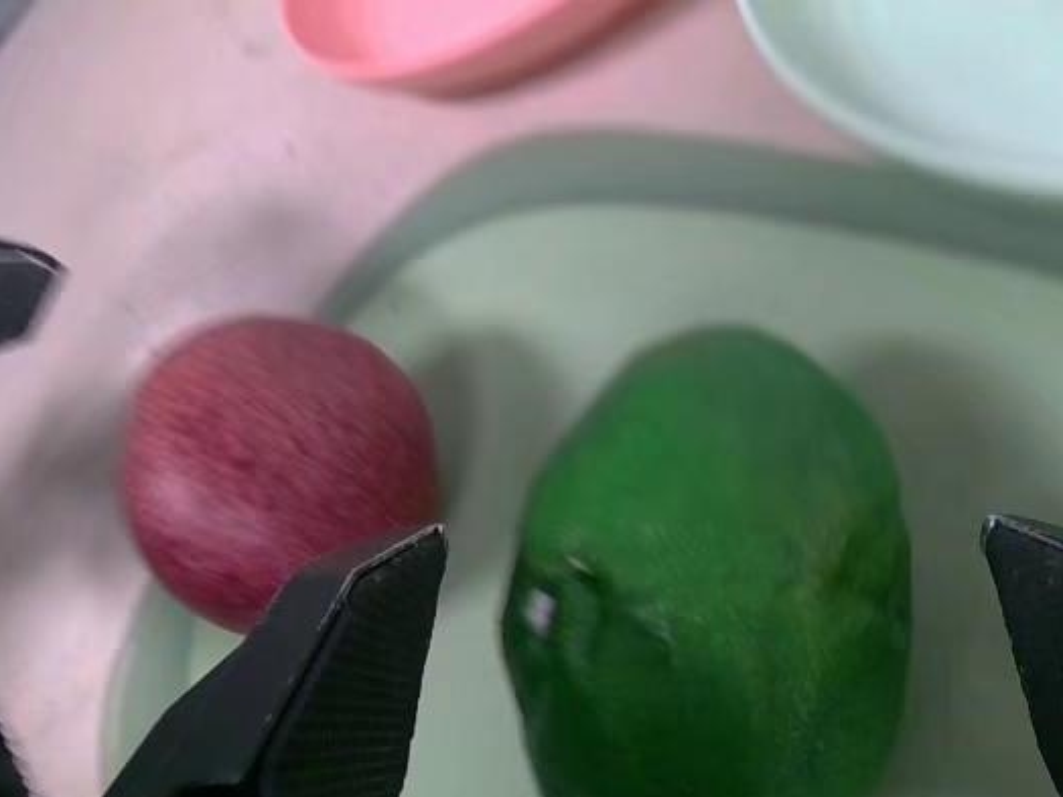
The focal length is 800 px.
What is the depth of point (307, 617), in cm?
7.1
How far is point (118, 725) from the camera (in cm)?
21.9
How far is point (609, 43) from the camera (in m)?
0.213
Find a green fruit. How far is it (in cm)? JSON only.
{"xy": [706, 607], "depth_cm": 8.7}
